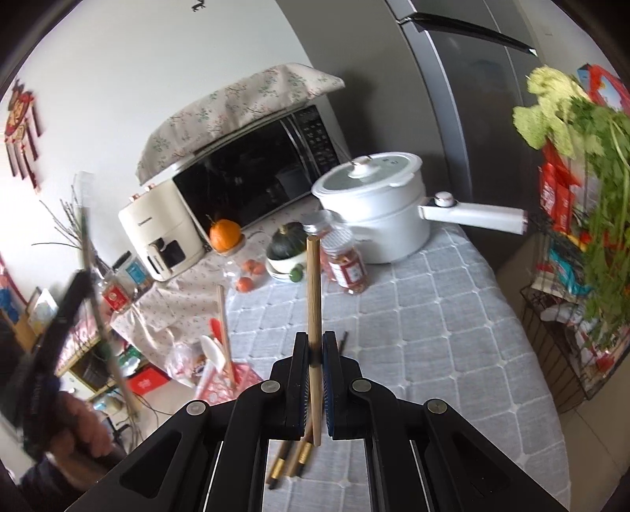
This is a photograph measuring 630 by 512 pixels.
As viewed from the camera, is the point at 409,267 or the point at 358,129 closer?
the point at 409,267

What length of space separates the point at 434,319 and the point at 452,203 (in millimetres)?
207

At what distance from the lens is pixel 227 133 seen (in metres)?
0.51

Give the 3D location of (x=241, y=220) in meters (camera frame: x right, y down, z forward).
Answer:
(-0.212, -0.160, 0.645)

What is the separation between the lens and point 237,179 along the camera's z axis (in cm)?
58.5

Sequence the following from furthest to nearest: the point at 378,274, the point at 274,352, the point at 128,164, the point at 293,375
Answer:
1. the point at 128,164
2. the point at 378,274
3. the point at 274,352
4. the point at 293,375

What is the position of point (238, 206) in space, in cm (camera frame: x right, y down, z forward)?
(-21.5, -19.5, 62.3)

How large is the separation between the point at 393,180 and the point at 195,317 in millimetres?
728

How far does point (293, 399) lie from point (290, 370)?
16 millimetres

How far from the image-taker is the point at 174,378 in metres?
0.66

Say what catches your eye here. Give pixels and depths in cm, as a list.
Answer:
- pink basket (232, 381): 30.3 cm

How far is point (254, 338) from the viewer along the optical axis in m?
0.47

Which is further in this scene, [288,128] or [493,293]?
[288,128]

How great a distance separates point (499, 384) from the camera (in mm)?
221

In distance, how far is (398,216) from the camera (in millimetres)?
409

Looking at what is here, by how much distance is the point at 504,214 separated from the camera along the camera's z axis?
30.0 cm

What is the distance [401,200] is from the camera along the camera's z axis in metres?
0.39

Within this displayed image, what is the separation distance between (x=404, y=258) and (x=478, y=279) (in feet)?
0.54
